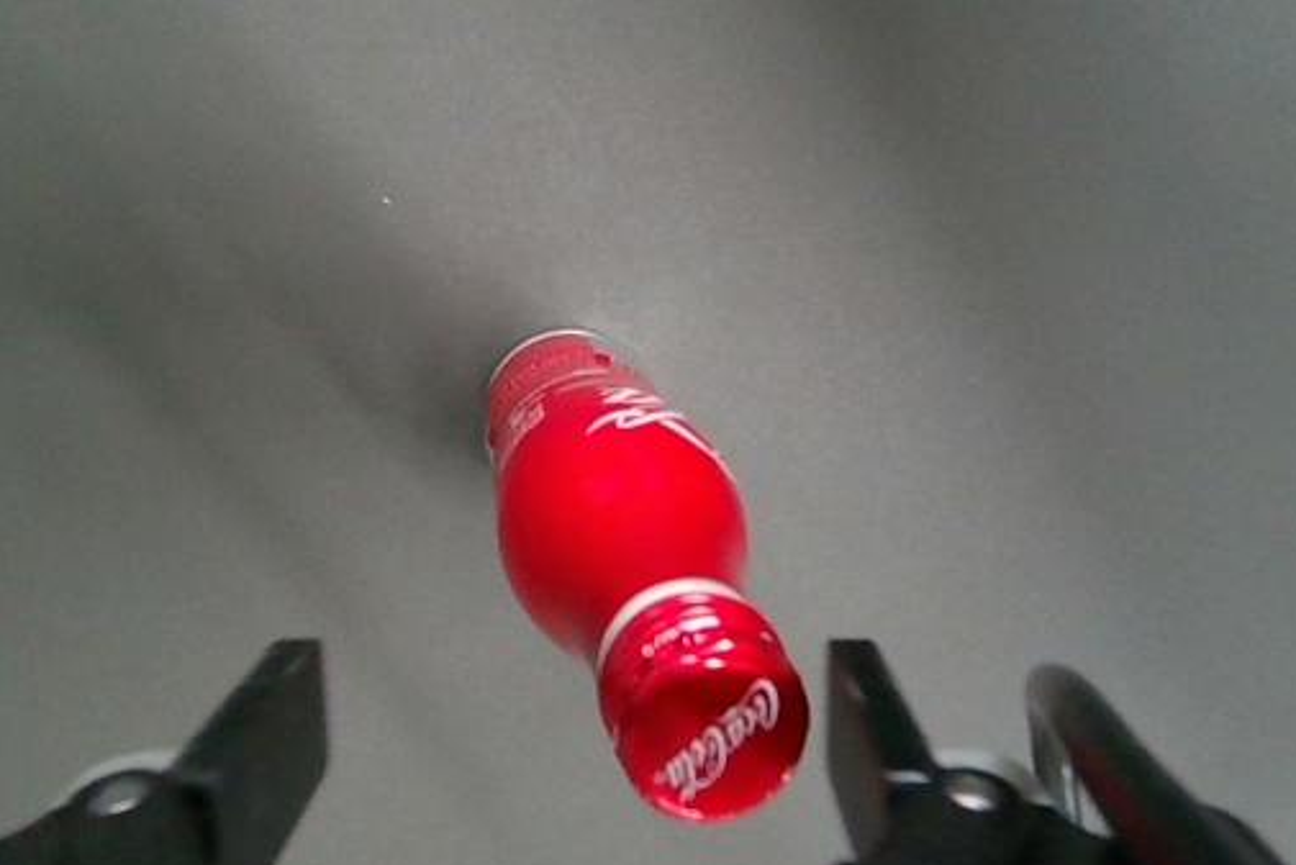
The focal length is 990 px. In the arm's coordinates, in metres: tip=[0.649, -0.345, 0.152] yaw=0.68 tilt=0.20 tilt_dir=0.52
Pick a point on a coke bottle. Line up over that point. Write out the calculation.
Coke bottle: pixel (627, 571)
Where the gripper would land: (561, 660)
Gap right in the image ~ 0.011 m
Gap up in the image ~ 0.015 m
Image right, in the arm's axes = (cos(yaw), sin(yaw)) = (cos(0.68), sin(0.68)) = (0.778, 0.629)
Image up, in the arm's axes = (-sin(yaw), cos(yaw)) = (-0.629, 0.778)
Move = gap right * image right + gap up * image up = 0.011 * (0.778, 0.629) + 0.015 * (-0.629, 0.778) = (-0.001, 0.019) m
New position = tip + move = (0.649, -0.345) + (-0.001, 0.019) = (0.648, -0.326) m
Length of the move = sqrt((-0.001)**2 + 0.019**2) = 0.019 m
Already lined up (within 0.02 m)? 0.019 < 0.02, so yes
